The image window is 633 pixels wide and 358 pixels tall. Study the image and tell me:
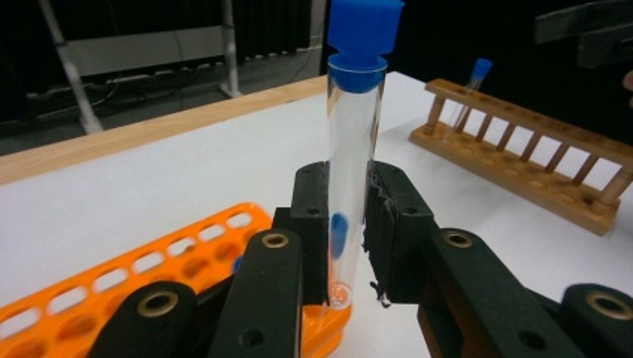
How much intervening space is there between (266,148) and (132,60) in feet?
4.91

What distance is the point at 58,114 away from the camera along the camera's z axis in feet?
5.32

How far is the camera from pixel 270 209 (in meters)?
0.33

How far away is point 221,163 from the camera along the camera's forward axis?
1.251ft

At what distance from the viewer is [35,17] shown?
1.53 metres

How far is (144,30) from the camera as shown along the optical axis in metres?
1.74

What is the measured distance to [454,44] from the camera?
1.07 meters

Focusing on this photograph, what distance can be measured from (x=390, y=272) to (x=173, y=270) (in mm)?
171

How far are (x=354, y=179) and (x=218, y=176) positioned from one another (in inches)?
11.92

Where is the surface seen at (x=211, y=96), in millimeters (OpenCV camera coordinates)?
(-623, -495, 1912)

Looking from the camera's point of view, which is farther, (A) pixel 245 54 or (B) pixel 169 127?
(A) pixel 245 54

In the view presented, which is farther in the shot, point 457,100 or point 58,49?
point 58,49

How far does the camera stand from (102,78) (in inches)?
72.67

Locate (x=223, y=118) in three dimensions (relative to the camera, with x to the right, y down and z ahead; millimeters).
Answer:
(-146, -96, 507)

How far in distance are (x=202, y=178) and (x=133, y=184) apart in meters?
0.07

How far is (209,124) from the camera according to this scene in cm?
48.7

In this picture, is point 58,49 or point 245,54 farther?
point 245,54

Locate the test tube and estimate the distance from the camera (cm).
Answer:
(354,172), 8.1 cm
